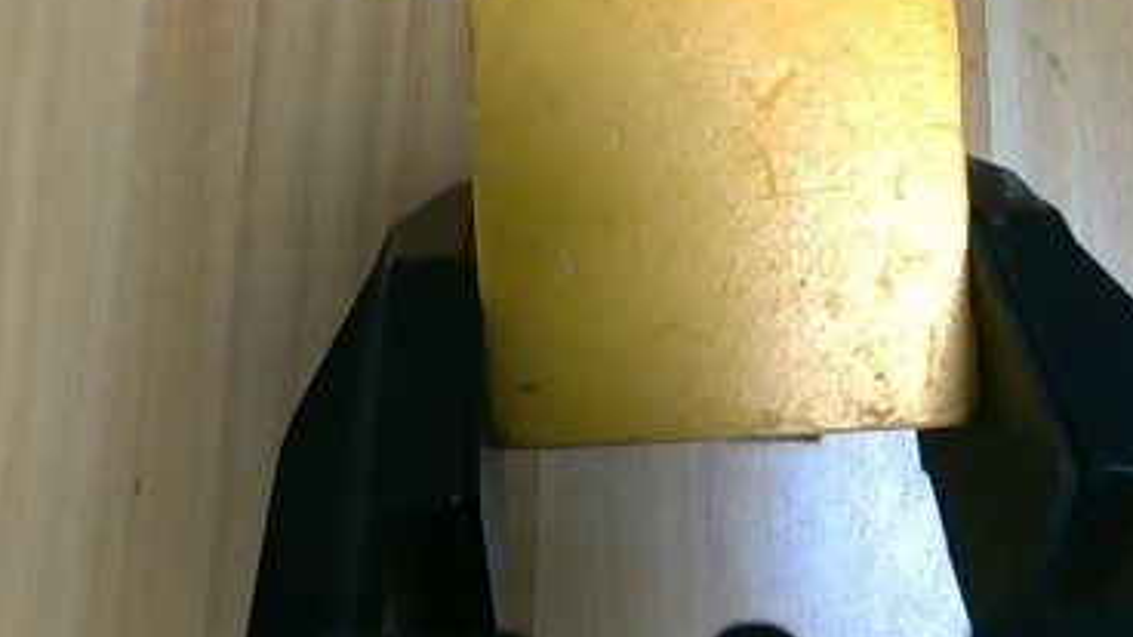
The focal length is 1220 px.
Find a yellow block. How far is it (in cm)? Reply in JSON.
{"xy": [725, 158], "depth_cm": 10.1}
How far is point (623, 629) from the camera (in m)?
0.209
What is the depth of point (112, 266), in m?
0.228
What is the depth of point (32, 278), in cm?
22.8
